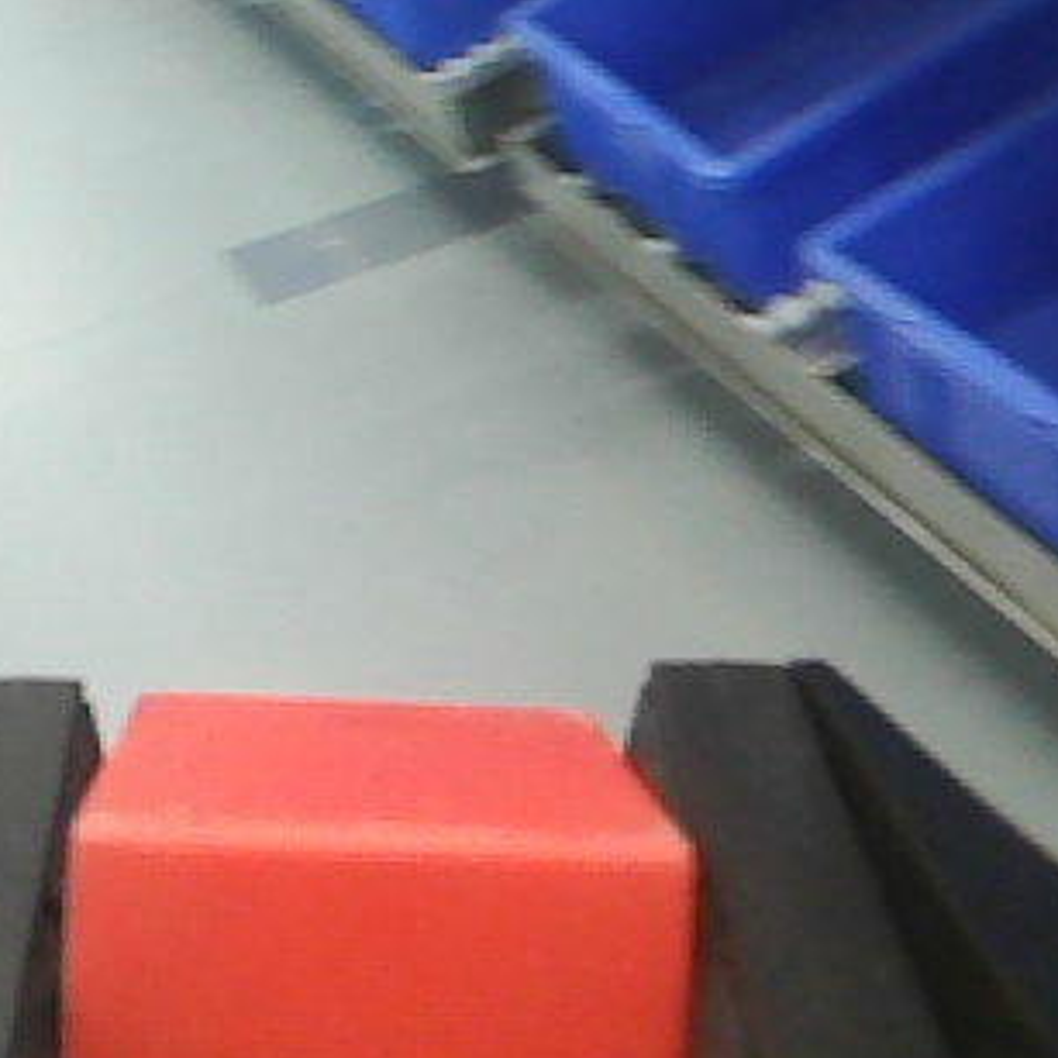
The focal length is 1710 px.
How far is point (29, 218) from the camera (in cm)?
199.7
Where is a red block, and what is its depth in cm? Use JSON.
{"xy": [380, 935], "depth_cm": 8.9}
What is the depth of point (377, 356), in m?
1.65
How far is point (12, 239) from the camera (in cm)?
196.0
